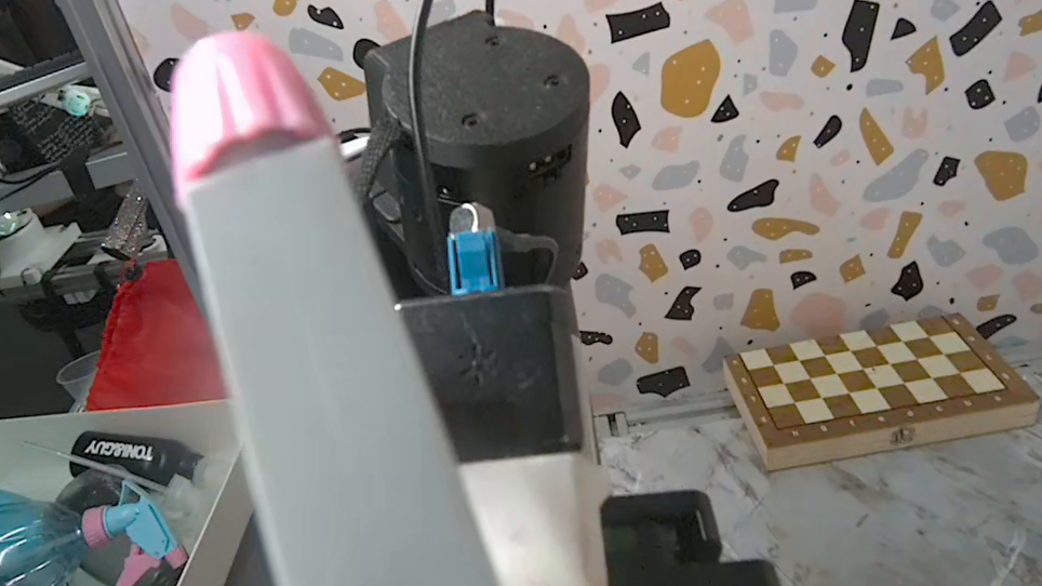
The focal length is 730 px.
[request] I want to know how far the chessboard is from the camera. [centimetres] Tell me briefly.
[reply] Maybe 68 centimetres.
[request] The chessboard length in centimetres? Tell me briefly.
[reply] 25 centimetres.
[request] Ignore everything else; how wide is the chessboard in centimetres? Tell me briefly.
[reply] Approximately 12 centimetres.
